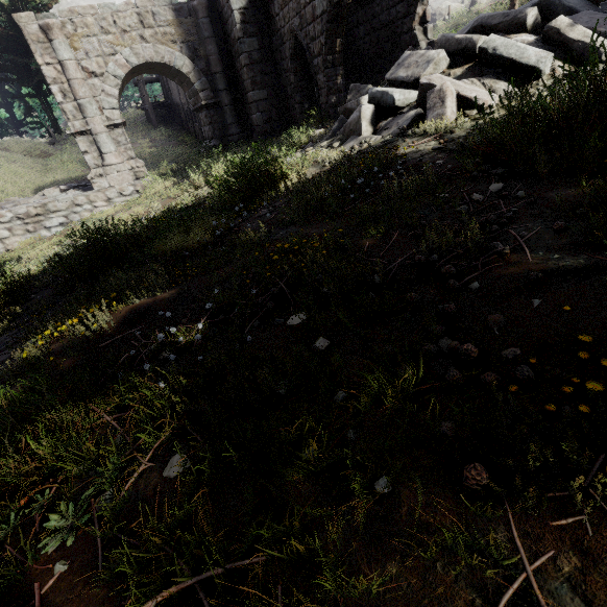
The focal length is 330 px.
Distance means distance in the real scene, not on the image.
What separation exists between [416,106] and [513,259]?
4.98m

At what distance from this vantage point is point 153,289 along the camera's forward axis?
347cm

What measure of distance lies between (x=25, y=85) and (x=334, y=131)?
42.6 meters

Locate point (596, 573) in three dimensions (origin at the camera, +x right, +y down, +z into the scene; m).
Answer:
(0.68, 0.62, 0.78)

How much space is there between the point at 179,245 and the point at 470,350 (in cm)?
405

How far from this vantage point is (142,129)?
3082cm

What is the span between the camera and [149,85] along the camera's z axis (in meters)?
63.8

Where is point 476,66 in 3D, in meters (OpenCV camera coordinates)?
(2.94, -4.05, 5.74)

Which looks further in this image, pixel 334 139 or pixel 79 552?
pixel 334 139

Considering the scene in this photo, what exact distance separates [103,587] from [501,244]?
2533 mm

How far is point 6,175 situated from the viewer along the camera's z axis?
1971 cm

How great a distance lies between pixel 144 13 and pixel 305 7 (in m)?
7.69

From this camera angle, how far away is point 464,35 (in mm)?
6119

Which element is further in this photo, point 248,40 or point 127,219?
point 248,40

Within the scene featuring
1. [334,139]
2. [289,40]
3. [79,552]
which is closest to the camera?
[79,552]

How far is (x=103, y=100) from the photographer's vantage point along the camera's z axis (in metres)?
13.5

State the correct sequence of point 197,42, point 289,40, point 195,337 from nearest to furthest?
point 195,337 < point 289,40 < point 197,42

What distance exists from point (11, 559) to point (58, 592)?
1.43ft

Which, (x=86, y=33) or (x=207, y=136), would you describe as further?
(x=207, y=136)

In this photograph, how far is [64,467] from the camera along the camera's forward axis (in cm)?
172

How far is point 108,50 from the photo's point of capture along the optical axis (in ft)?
42.9

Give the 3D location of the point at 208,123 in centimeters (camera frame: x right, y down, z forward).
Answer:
(-458, -863, 1599)

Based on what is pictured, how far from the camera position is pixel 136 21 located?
13.1 meters
